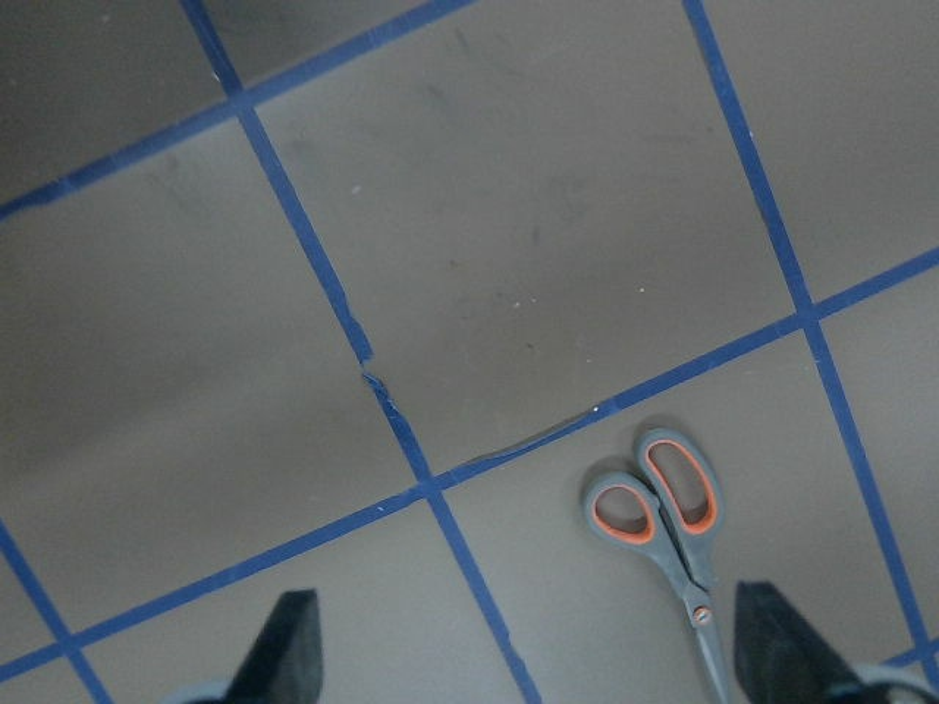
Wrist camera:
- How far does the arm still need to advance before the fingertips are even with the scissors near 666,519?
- 24.0 centimetres
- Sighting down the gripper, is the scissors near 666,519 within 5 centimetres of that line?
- no
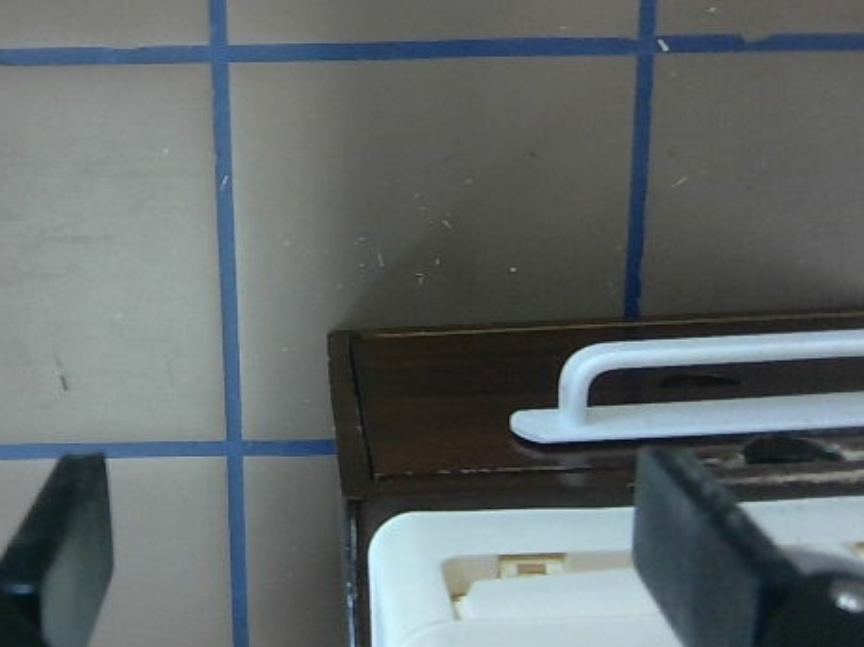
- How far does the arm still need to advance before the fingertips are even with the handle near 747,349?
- 20.6 centimetres
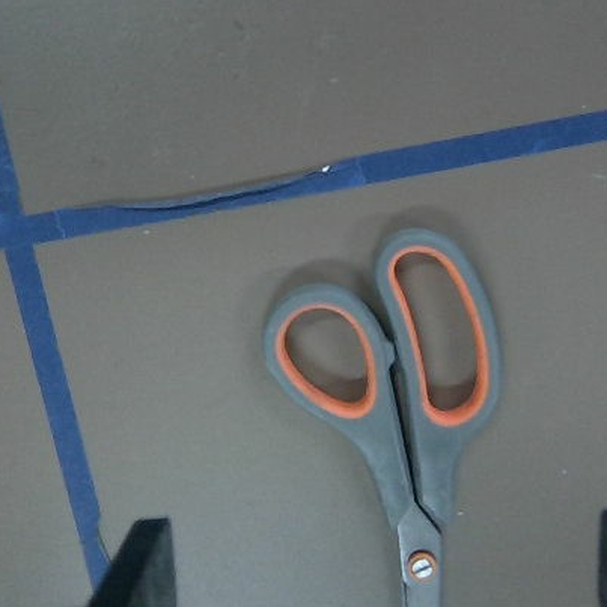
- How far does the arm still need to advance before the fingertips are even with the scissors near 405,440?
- 8.6 centimetres
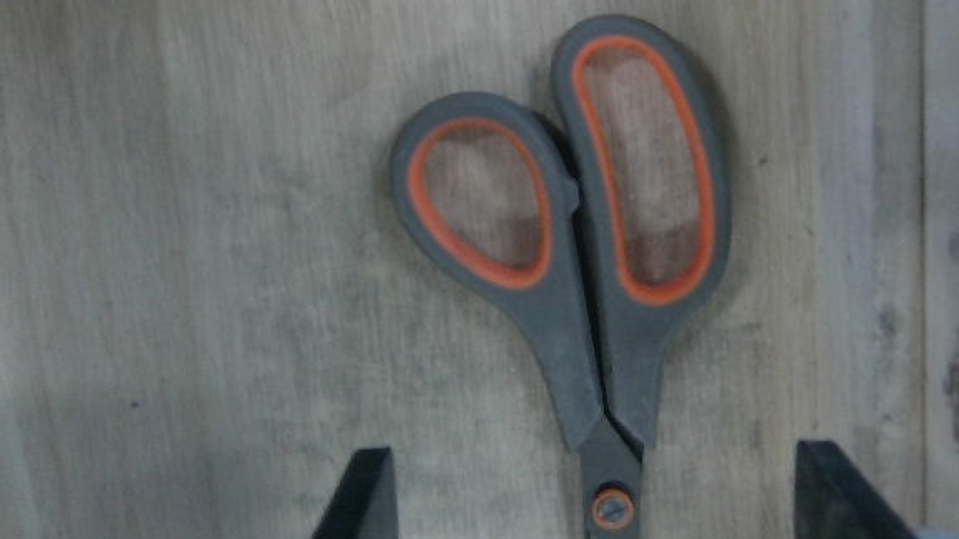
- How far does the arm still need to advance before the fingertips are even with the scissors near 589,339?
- 2.8 centimetres
